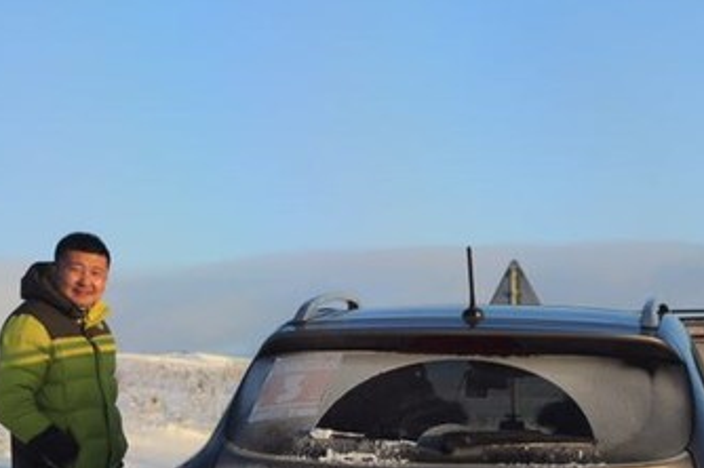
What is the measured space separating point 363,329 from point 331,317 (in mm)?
435

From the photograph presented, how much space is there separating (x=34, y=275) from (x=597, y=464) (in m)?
3.00

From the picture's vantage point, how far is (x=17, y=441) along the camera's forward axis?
6.36m

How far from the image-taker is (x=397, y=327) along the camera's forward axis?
4.80 metres

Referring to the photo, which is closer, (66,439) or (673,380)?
(673,380)

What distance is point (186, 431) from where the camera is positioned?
74.5 ft

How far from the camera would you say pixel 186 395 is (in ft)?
105

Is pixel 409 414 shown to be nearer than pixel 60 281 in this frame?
Yes

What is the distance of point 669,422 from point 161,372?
131 ft

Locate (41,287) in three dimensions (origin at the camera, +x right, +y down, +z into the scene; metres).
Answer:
(-1.26, 0.22, 6.49)

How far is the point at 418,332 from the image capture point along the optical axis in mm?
4742

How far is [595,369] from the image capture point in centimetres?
460

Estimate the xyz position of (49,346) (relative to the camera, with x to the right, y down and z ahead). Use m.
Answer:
(-1.21, 0.45, 6.39)

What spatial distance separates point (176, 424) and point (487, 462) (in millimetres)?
19564

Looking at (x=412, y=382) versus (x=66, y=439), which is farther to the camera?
(x=66, y=439)

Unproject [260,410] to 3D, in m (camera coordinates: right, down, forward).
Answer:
(-0.27, 0.53, 4.73)

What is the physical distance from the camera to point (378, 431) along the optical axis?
4.84 metres

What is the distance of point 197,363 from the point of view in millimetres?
53272

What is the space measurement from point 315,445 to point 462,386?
0.90m

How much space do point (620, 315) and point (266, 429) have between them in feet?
4.30

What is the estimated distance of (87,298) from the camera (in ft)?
21.7
